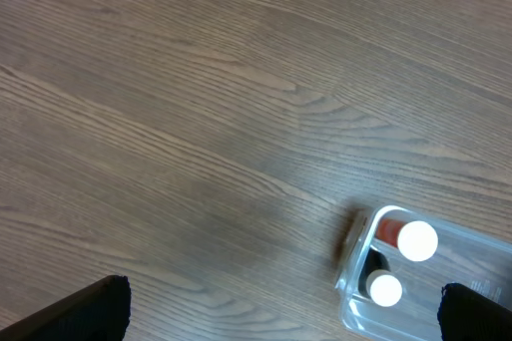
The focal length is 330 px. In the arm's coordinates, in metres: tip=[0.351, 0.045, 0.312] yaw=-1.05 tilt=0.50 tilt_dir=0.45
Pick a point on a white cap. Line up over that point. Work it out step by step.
White cap: at (416, 235)
Where the gripper would land: (273, 217)
Gap right in the picture ≈ 0.122 m
Gap up in the picture ≈ -0.004 m
Picture right, in the arm's axes = (cos(yaw), sin(yaw)) = (cos(-1.05), sin(-1.05)) = (0.498, -0.867)
Picture up, in the arm's axes = (-sin(yaw), cos(yaw)) = (0.867, 0.498)
Move = gap right · picture right + gap up · picture up = 0.122 · (0.498, -0.867) + (-0.004) · (0.867, 0.498) = (0.057, -0.108) m
Target = tip + move = (0.351, 0.045) + (0.057, -0.108) = (0.408, -0.063) m
Distance to move = √(0.057² + (-0.108)²) = 0.122 m
Lined up before moving (within 0.02 m)? 0.122 ≥ 0.02, so no
